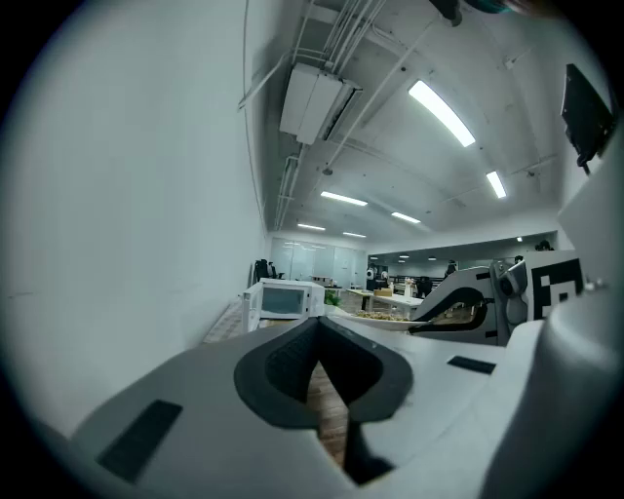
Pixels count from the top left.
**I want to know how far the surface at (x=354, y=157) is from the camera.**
284.2 centimeters.

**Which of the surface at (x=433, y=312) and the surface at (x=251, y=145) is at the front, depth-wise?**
The surface at (x=433, y=312).

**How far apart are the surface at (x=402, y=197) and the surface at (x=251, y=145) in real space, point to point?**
447.1 centimeters.

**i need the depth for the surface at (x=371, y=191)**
409.9 centimeters.

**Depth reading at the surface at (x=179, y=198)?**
44.3 centimeters.

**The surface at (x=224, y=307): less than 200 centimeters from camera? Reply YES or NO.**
YES.

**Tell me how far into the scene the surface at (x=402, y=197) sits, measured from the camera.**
406.6 centimeters.

